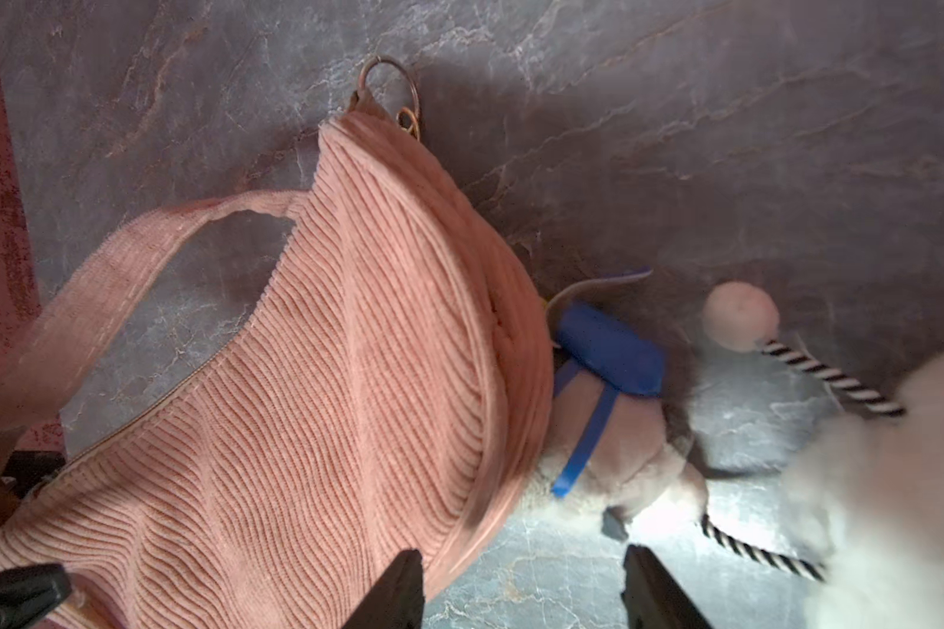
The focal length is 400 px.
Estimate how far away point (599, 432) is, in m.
0.127
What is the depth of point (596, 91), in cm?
15.6
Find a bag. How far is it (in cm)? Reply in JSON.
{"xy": [346, 443], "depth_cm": 15.8}
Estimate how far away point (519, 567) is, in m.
0.202
